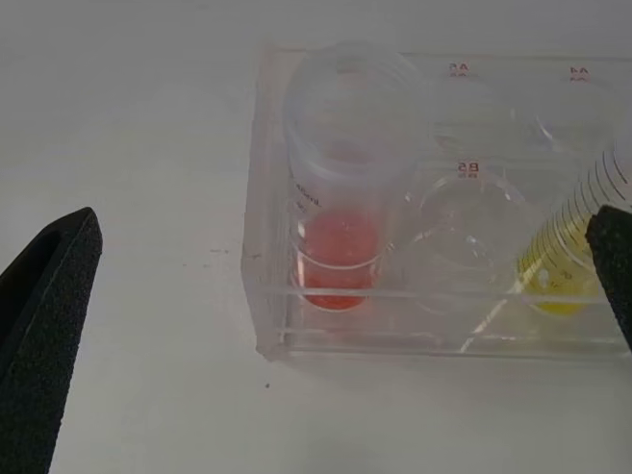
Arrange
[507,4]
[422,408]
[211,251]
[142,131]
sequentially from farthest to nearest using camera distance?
[507,4]
[142,131]
[211,251]
[422,408]

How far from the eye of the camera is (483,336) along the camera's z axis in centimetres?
23.6

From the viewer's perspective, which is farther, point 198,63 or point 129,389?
point 198,63

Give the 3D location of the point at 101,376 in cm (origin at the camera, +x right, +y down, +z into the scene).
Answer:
(-8.0, 5.2, 22.8)

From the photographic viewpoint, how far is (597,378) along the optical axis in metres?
0.23

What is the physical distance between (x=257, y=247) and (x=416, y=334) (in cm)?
7.1

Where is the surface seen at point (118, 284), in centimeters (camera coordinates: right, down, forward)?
(-7.8, 1.9, 24.4)

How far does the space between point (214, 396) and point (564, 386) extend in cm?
12.9

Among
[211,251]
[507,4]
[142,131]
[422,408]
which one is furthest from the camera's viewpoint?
[507,4]

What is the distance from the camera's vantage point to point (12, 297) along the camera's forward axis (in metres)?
0.09

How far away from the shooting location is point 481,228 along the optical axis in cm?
25.5

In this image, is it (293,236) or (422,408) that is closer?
(422,408)

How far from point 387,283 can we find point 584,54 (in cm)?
15.6

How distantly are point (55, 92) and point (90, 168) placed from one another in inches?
1.85

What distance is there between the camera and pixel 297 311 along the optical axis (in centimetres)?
23.8

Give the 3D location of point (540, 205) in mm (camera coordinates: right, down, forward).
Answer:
(93, -13, 261)

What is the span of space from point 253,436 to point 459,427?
7.4 cm

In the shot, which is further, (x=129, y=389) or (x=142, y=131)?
(x=142, y=131)

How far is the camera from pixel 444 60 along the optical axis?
29.6 cm

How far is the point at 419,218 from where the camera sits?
0.26 m

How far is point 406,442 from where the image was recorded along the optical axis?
22.0cm

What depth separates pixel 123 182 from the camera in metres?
0.26

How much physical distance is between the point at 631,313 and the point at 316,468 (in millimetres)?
141
